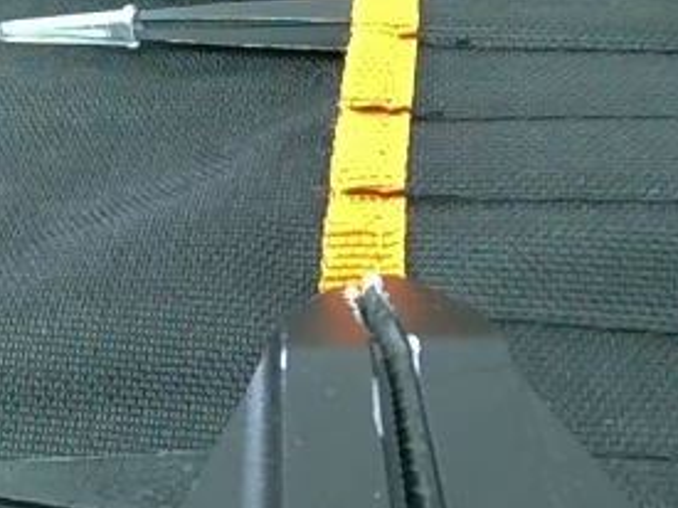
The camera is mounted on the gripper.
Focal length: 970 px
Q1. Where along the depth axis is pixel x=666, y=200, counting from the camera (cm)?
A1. 11.8 cm from the camera.

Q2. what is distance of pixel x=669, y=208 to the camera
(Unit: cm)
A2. Approximately 11.8 cm.

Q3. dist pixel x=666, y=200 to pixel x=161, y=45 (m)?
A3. I get 0.078 m.

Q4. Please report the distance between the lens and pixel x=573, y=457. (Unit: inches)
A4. 2.9 in.

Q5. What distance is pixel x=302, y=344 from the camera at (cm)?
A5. I'd estimate 8.5 cm.

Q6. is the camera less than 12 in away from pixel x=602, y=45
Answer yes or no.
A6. yes

